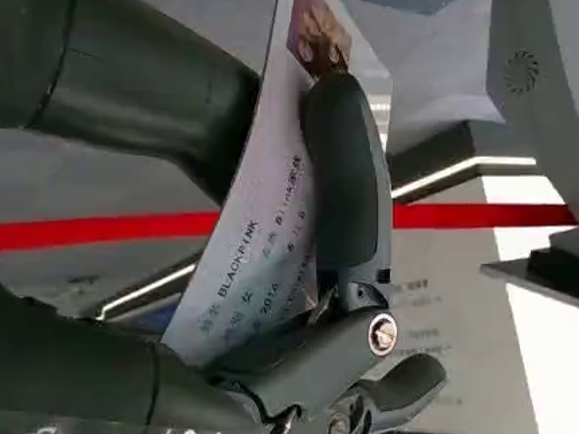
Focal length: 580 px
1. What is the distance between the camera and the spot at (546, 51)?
116.2 cm.
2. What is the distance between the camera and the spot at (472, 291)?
314.5 cm.
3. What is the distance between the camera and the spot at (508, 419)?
296.7 cm.
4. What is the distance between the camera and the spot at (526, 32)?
120.2 cm.
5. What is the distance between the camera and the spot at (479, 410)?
313.1 cm.
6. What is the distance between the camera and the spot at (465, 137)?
313.6 cm.
